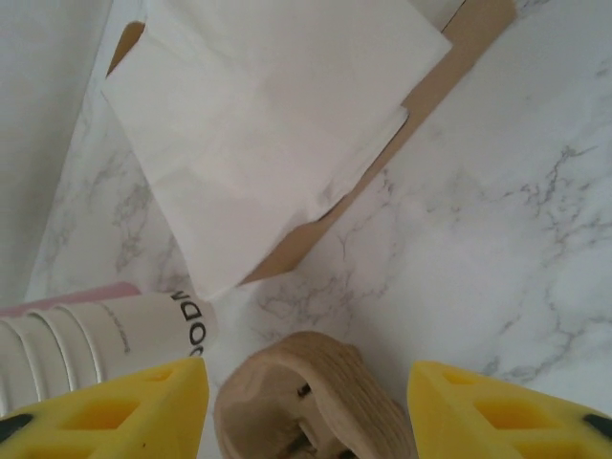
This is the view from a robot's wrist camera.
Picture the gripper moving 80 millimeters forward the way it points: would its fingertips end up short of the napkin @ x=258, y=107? Yes
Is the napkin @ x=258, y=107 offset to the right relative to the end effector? No
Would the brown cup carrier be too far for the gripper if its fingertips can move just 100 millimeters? Yes
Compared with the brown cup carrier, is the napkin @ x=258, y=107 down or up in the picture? up
